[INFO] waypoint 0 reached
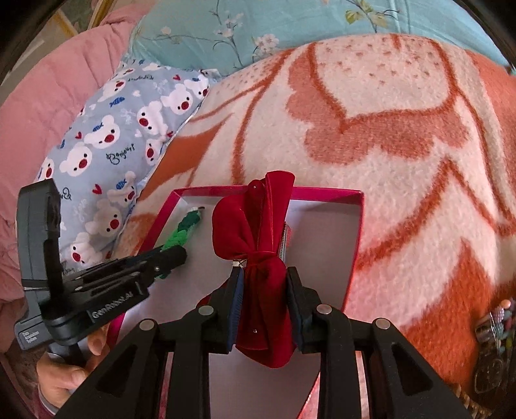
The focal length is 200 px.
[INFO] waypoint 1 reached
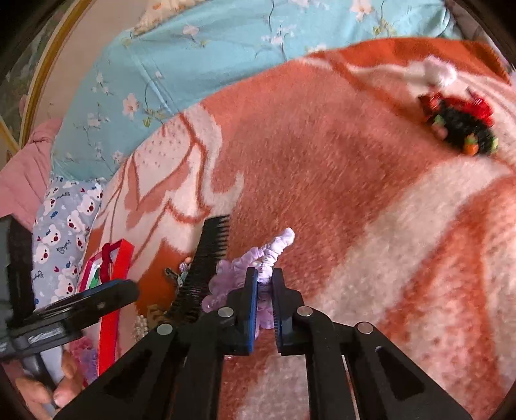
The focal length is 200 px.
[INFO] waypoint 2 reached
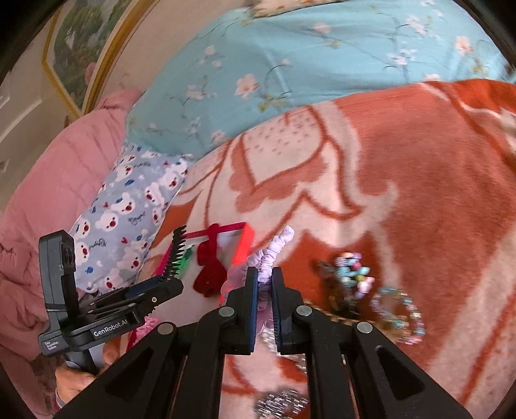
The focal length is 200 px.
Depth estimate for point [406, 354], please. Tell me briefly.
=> Close to 10.9 cm.
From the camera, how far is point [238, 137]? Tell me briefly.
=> About 48.4 cm.
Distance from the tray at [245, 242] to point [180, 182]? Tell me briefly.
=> Close to 43.2 cm.
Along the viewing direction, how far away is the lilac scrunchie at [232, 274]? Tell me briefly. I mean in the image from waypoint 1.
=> It's about 15.2 cm away.
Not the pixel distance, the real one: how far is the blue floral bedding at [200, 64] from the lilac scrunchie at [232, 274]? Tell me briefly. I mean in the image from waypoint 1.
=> ~41.1 cm
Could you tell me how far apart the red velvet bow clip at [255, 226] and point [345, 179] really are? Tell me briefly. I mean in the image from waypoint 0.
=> Approximately 8.8 cm.
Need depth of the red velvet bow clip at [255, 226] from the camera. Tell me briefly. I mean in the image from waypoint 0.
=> I'd say 13.5 cm.
